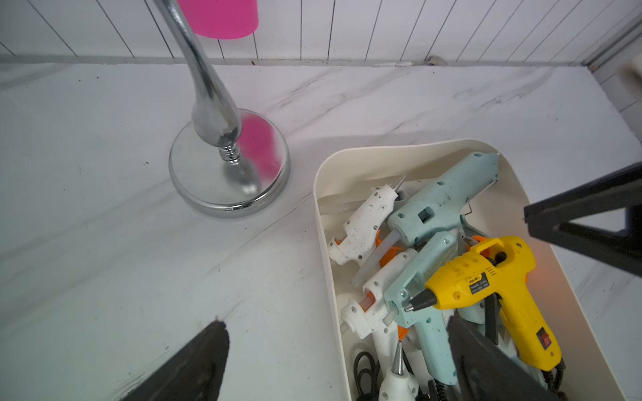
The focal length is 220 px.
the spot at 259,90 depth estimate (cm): 35.4
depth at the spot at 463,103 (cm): 41.8
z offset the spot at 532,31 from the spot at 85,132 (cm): 15.7
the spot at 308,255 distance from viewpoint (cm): 27.8
